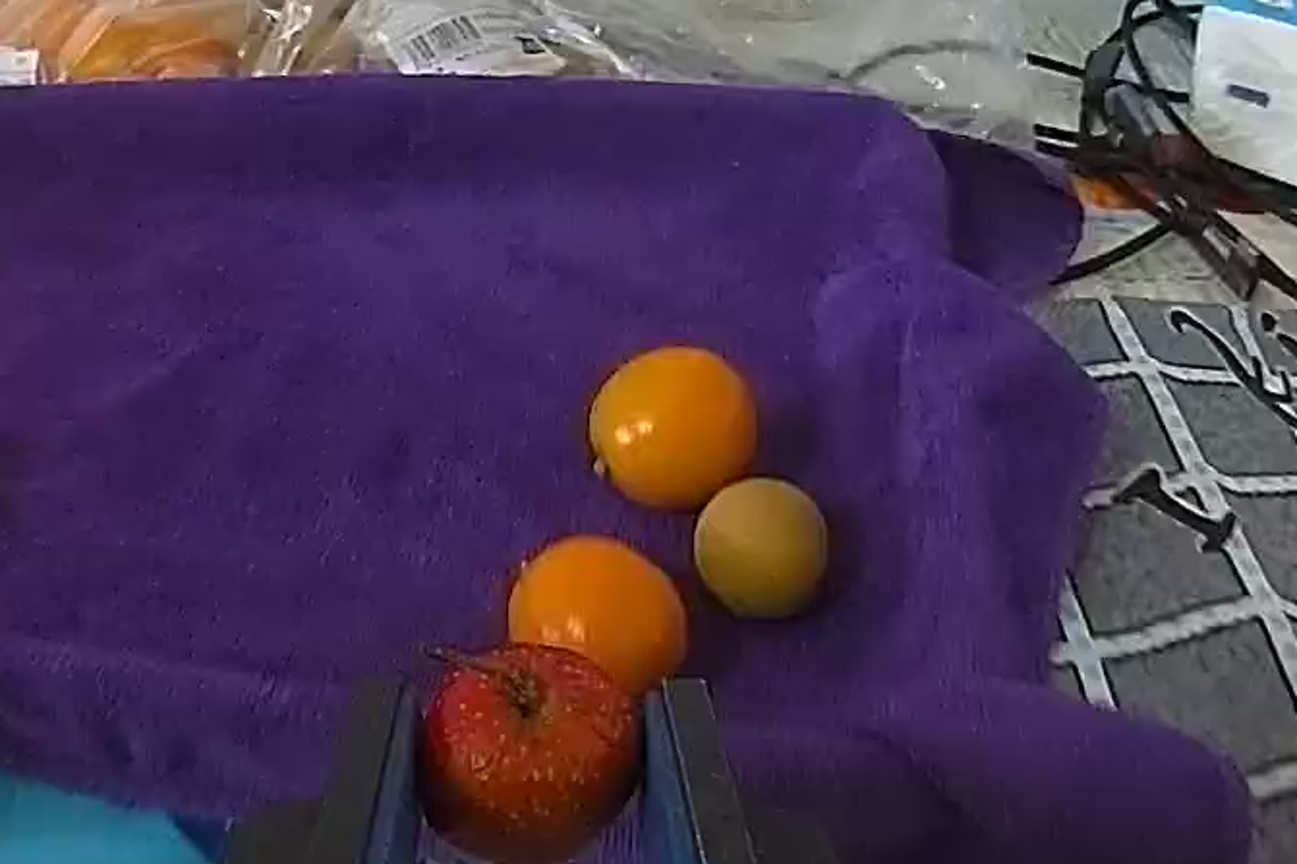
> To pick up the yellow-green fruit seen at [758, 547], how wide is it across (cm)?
approx. 2.6 centimeters
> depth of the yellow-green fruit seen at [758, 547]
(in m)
approx. 0.220 meters
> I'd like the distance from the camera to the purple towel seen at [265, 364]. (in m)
approx. 0.297 meters
